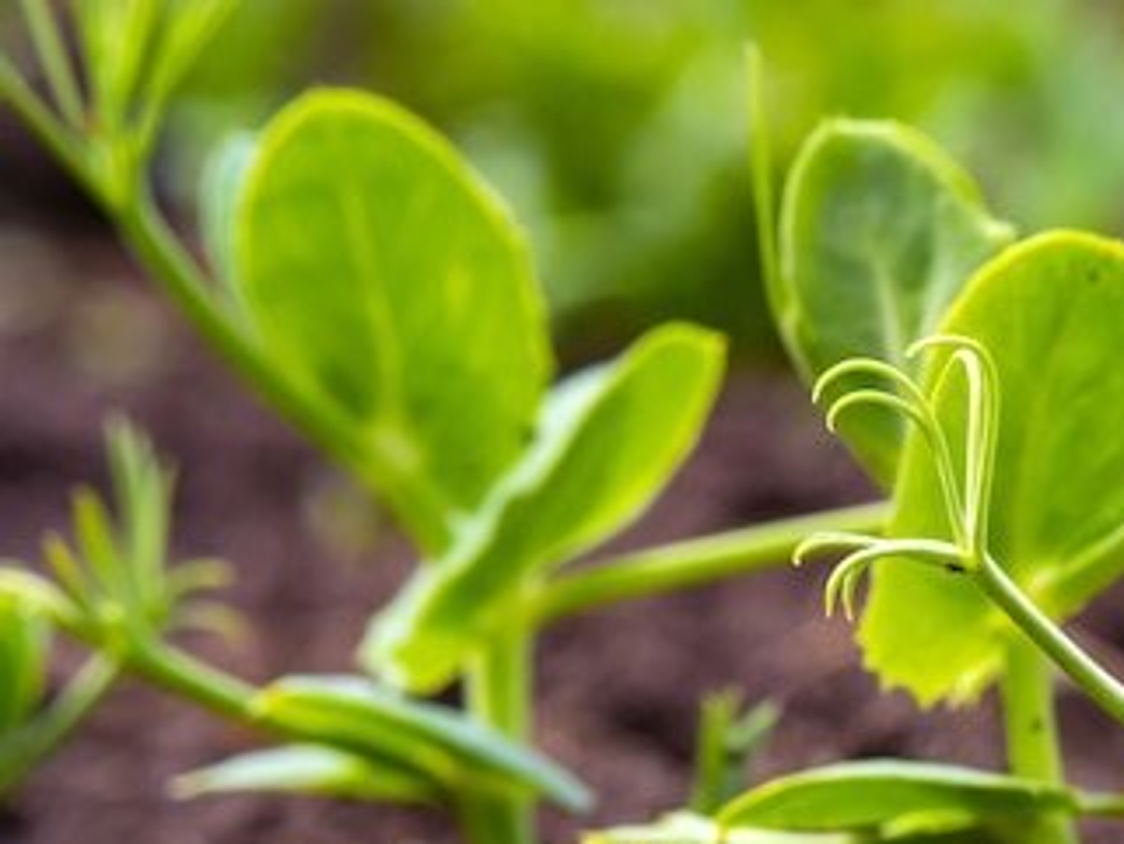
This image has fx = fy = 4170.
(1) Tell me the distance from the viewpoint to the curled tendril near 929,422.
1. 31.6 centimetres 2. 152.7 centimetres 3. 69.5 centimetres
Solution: 1
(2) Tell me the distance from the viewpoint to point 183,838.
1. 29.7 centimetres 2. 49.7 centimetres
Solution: 2
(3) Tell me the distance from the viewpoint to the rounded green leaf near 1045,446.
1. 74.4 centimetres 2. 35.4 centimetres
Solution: 2
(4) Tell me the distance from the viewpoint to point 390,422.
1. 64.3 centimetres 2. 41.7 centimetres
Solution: 2
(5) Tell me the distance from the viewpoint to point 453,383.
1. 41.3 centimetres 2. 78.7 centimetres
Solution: 1
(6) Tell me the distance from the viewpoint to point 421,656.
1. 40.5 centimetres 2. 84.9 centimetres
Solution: 1
